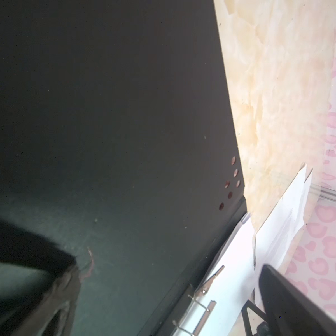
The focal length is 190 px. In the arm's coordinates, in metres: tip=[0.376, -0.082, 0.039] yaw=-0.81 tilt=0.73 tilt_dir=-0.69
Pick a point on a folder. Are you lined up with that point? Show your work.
Folder: at (79, 116)
Where the gripper would land if it went straight down: (135, 244)
Gap right in the image ≈ -0.019 m
Gap up in the image ≈ 0.072 m
Image right, in the arm's axes = (cos(yaw), sin(yaw)) = (cos(-0.81), sin(-0.81)) = (0.689, -0.724)
Image up, in the arm's axes = (-sin(yaw), cos(yaw)) = (0.724, 0.689)
Move = gap right × image right + gap up × image up = -0.019 × (0.689, -0.724) + 0.072 × (0.724, 0.689) = (0.039, 0.063) m
Goal = tip + move = (0.376, -0.082) + (0.039, 0.063) = (0.415, -0.019) m
Length of the move = √(0.039² + 0.063²) = 0.074 m
Lined up (within 0.02 m)? 0.074 ≥ 0.02, so no
